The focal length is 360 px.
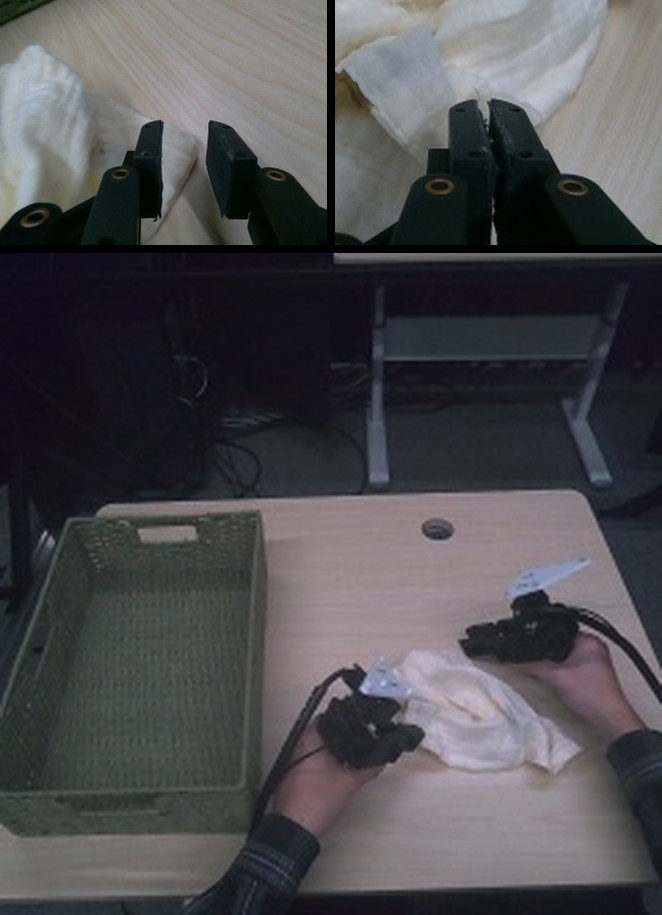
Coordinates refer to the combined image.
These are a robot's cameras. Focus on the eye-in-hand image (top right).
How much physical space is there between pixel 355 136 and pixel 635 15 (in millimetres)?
169

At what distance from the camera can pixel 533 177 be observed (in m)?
0.075

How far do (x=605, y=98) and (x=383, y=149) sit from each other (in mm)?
111

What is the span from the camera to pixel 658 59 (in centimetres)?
19.9

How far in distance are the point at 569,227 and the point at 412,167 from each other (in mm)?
68

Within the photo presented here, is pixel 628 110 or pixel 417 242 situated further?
pixel 628 110

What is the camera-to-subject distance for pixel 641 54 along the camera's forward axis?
19.8 cm

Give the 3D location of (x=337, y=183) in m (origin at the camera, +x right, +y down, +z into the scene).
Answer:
(-0.051, 0.019, 0.107)

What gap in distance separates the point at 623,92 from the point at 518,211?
0.415ft

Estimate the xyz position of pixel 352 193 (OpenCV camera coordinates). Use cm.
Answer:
(-4.6, 2.2, 10.8)

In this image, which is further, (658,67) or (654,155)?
(658,67)

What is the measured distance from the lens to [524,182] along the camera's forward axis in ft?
0.244

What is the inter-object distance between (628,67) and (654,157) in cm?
4.8

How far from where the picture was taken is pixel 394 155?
11.7 cm

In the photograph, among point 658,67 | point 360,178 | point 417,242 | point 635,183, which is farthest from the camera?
point 658,67

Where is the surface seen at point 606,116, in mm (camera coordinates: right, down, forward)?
(50, -3, 174)

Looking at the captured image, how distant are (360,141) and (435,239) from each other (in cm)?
7.2

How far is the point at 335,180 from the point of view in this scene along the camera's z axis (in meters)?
0.107

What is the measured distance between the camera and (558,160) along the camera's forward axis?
0.516ft

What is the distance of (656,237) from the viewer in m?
0.155

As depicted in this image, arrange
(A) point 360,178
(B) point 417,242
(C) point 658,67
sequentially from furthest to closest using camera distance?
1. (C) point 658,67
2. (A) point 360,178
3. (B) point 417,242

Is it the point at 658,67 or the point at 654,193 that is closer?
the point at 654,193

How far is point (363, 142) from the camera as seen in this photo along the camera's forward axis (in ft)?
0.382
